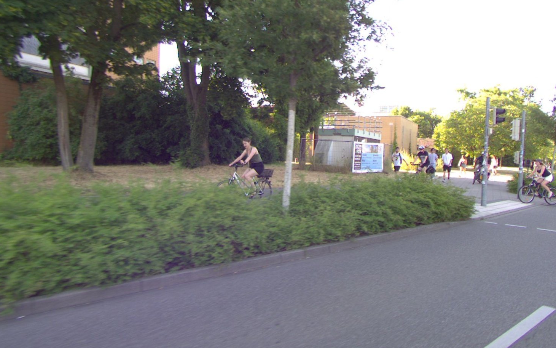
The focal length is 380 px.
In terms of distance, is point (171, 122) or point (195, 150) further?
point (171, 122)

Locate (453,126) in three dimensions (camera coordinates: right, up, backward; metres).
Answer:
(17.79, 4.63, -37.68)

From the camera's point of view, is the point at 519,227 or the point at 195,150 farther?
the point at 195,150

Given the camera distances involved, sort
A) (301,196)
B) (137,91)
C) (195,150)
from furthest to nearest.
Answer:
(137,91) > (195,150) > (301,196)

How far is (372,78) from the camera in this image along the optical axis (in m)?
6.65

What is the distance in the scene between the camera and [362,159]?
21.9 metres

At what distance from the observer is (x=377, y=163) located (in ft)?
76.3

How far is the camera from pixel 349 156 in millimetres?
23083

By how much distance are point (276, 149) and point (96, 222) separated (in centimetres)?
2529

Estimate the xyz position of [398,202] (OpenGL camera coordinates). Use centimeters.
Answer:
(235, -53, -732)

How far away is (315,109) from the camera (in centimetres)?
1584

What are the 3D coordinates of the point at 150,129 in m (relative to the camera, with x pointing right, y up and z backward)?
(-7.76, 2.60, -23.19)

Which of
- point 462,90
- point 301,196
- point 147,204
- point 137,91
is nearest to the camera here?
point 147,204

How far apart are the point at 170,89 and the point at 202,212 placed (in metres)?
20.6

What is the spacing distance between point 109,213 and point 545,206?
13.5m

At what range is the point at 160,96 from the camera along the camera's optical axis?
23186 mm

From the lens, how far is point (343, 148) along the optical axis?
23376 millimetres

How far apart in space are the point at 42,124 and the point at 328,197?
17508 millimetres

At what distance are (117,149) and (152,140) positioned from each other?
2.34 m

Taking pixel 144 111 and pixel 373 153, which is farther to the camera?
pixel 373 153

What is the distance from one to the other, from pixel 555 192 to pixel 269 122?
11.0 metres

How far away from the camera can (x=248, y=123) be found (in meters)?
26.2

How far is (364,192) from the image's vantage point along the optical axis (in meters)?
7.09
